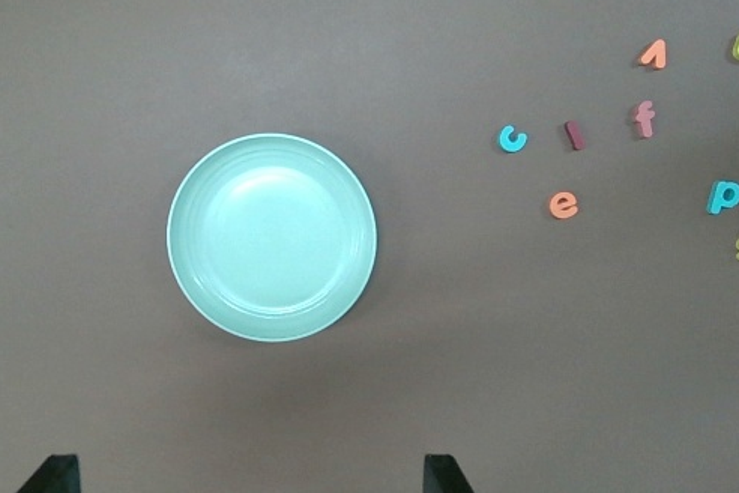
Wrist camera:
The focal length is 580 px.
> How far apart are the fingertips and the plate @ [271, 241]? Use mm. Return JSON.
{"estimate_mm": 408}
